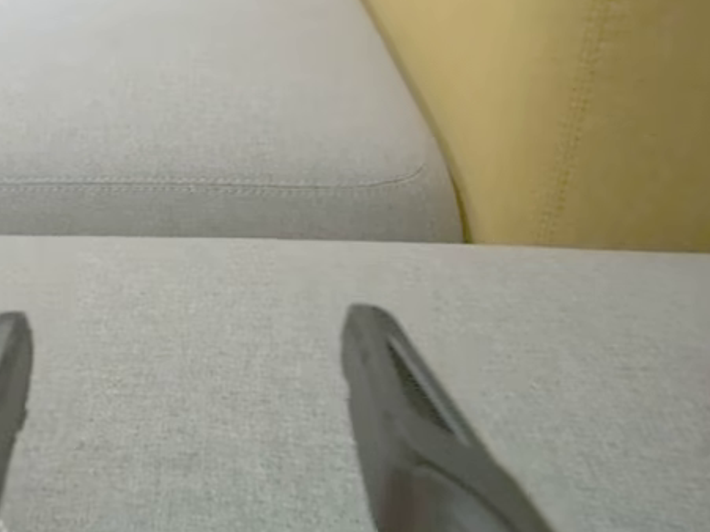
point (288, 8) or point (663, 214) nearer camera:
Point (663, 214)
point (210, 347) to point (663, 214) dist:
34.4 centimeters
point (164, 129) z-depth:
59.3 centimeters
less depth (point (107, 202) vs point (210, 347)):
Point (210, 347)
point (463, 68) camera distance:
67.3 centimeters
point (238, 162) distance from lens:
57.6 centimeters
